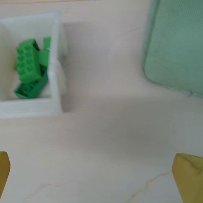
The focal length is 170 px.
> Need to know the nearer one: the spot at pixel 152,135 or the mint-green case at 187,46.
mint-green case at 187,46
> Work out how far the spot at pixel 62,103 is from the camera's viewpoint. (Unit: centimeters)
28.5
> From the camera's point of view, which is nearer: the spot at pixel 23,171 or the spot at pixel 7,126?
spot at pixel 23,171
